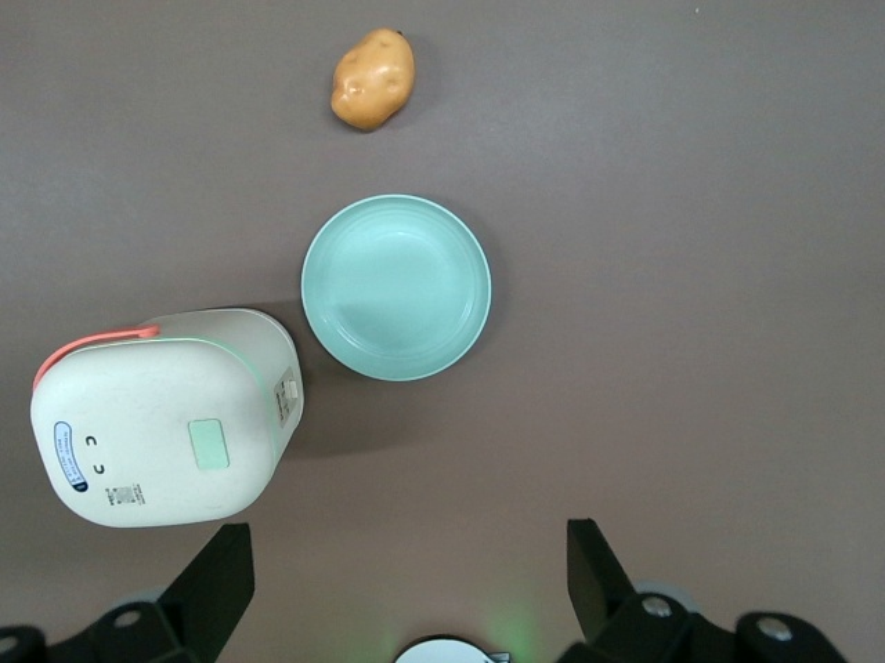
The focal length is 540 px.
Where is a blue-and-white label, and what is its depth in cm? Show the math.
Position in the image: (62, 428)
Edge pixels: (58, 421), (78, 491)
Size in the image = √((78 - 58)² + (491 - 421)²) = 73 px
Real size ≈ 6.1 cm
Depth = focal length · real size / size in the image = 540 · 6.1 / 73 = 45.1 cm
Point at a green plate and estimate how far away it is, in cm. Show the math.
Position in the image: (394, 276)
Edge pixels: (302, 287), (490, 287)
Size in the image = 490 - 302 = 188 px
Real size ≈ 19.9 cm
Depth = focal length · real size / size in the image = 540 · 19.9 / 188 = 57.2 cm
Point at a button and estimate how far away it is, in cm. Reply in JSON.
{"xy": [208, 435], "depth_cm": 42.7}
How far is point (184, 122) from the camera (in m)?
0.538
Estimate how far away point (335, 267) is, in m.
0.569
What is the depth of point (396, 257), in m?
0.571
